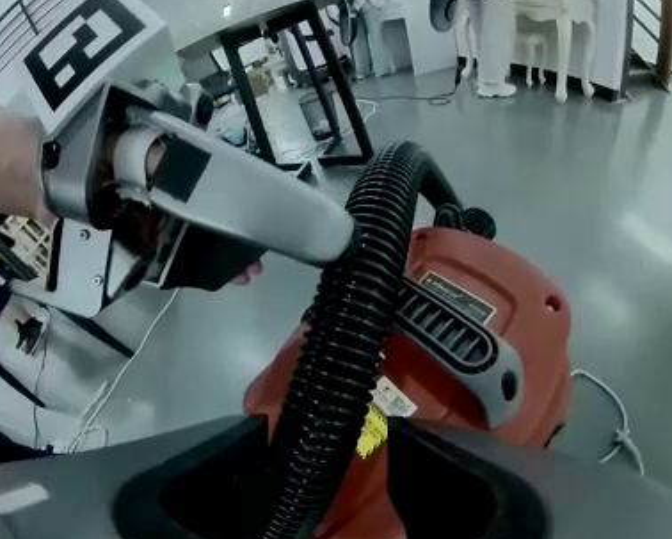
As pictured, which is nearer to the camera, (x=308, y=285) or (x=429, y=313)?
(x=429, y=313)

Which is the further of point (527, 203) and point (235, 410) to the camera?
point (527, 203)

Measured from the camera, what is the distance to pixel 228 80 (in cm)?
254.2

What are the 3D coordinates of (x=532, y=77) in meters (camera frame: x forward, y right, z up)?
(1.715, 1.655, 1.625)

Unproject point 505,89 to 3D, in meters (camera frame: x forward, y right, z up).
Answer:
(1.512, 1.182, 1.254)

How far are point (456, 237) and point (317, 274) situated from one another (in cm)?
68.8

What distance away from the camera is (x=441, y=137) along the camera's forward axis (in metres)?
1.308

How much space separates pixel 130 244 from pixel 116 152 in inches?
1.88

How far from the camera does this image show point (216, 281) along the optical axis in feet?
0.557

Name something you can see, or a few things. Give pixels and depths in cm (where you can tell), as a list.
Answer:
- hose [345, 321]
- black-legged table [326, 56]: 91.2 cm

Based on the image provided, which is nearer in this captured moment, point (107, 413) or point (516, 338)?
point (516, 338)

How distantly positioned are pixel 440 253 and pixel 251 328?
0.701 meters

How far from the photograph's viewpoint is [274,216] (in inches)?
3.79

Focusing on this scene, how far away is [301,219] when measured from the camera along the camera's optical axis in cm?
9.7

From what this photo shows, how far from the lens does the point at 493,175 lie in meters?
0.990

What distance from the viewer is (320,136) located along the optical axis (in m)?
1.682

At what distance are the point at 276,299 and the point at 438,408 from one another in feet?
2.426

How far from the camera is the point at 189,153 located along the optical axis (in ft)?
0.292
